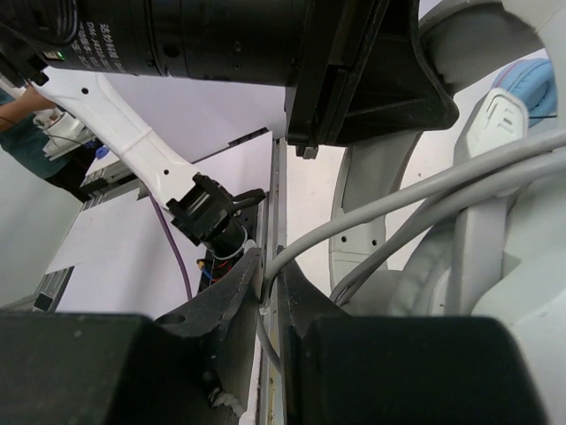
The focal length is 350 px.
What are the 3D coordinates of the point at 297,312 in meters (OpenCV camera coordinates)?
(0.003, 0.022, 0.080)

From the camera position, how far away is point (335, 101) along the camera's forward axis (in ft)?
0.511

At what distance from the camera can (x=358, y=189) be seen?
218 millimetres

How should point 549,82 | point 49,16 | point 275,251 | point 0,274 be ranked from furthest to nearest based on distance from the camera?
point 0,274, point 275,251, point 549,82, point 49,16

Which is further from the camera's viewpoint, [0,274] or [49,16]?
[0,274]

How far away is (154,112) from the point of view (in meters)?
0.735

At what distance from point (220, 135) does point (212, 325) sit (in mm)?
749

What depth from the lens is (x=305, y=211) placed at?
54.7 centimetres

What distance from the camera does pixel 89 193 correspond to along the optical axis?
100.6 centimetres

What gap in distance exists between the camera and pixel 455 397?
0.029m

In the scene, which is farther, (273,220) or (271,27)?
(273,220)

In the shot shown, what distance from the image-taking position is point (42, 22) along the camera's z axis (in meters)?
0.126

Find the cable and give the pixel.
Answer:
(368, 212)

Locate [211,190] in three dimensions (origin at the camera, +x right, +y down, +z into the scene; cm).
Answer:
(-9.5, -3.6, 46.0)

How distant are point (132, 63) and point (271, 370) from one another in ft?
1.185

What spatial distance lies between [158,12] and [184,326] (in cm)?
11.6

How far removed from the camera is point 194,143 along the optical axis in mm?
795

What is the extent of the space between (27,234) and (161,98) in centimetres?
150.5
